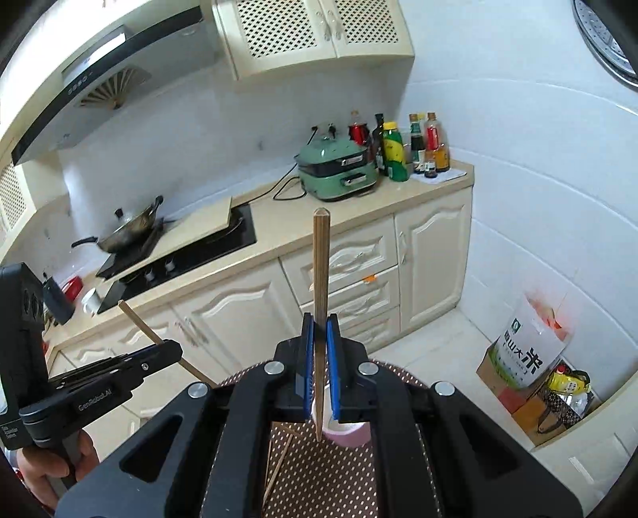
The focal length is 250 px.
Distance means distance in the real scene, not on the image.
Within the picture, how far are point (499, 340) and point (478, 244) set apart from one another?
42.2 cm

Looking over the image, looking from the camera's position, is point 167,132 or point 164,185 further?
point 164,185

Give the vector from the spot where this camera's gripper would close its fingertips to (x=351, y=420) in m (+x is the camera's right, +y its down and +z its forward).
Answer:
(0.009, 0.015, -0.064)

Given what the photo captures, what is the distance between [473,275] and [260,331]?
3.238 ft

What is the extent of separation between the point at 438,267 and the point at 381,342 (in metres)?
0.451

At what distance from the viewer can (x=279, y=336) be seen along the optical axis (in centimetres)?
88.6

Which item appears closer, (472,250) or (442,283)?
(472,250)

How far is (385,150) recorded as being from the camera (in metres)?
0.853

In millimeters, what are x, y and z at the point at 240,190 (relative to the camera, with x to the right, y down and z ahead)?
(-376, -335, 1116)

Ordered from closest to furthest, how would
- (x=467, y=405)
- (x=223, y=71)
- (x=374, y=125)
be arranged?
(x=467, y=405)
(x=223, y=71)
(x=374, y=125)

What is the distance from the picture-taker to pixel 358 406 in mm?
65

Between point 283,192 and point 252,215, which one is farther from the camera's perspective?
point 283,192

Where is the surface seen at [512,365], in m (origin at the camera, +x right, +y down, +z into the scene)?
(0.723, 0.393, 0.640)

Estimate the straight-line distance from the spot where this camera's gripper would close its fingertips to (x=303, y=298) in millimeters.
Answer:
707

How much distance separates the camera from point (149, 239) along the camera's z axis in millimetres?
768

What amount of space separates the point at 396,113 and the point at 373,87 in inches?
7.39

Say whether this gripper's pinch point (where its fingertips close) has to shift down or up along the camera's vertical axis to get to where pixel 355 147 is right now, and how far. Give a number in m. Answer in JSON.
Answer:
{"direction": "up", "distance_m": 0.422}

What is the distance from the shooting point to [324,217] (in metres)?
0.092

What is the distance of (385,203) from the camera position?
0.756 meters

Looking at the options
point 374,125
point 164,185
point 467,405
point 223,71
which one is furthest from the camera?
point 374,125

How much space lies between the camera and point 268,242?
0.727 m

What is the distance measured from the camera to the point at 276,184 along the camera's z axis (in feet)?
3.666

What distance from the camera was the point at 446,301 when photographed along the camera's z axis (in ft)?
3.742

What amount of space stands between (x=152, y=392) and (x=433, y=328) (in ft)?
4.841

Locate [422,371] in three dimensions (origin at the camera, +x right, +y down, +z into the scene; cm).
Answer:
(49.4, 53.1, 101.1)

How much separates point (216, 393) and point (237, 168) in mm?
1152

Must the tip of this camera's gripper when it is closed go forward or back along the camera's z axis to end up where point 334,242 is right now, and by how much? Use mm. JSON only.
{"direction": "forward", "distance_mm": 623}
